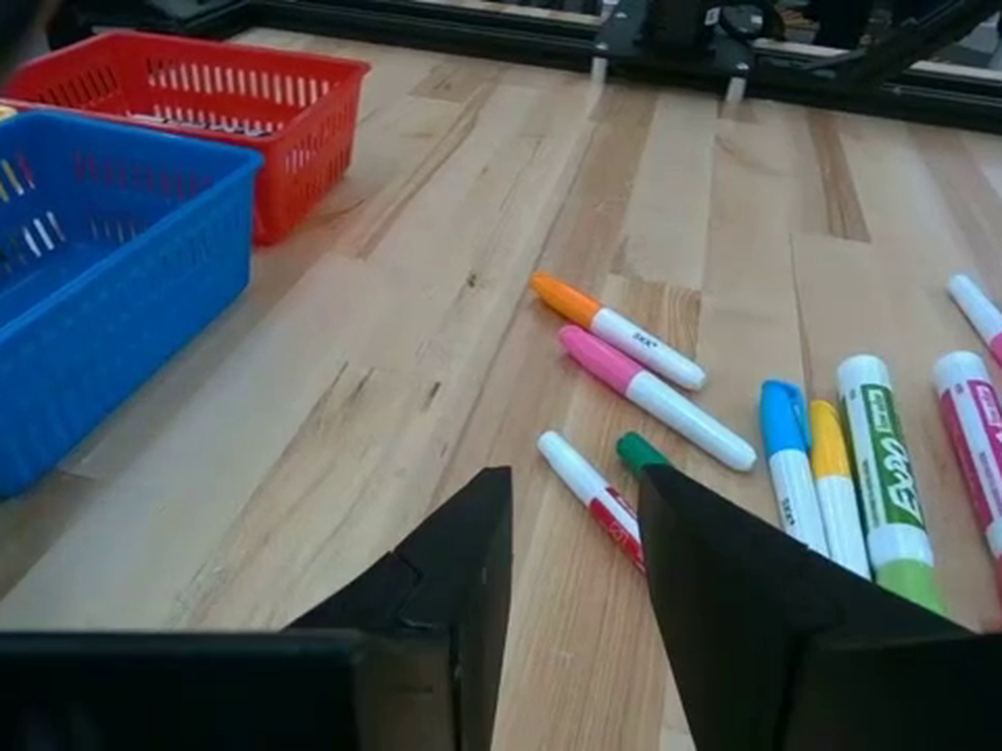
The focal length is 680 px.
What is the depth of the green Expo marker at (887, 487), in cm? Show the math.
Real span ~ 1.5 cm
Edge pixels: (861, 493), (912, 482)
Span in the image = sqrt((912 - 861)**2 + (493 - 482)**2) = 52 px
Distance from the camera = focal length * real span / span in the image = 680 * 1.5 / 52 = 19.6 cm
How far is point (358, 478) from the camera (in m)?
0.217
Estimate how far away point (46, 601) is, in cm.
17.8
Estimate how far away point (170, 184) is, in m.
0.275
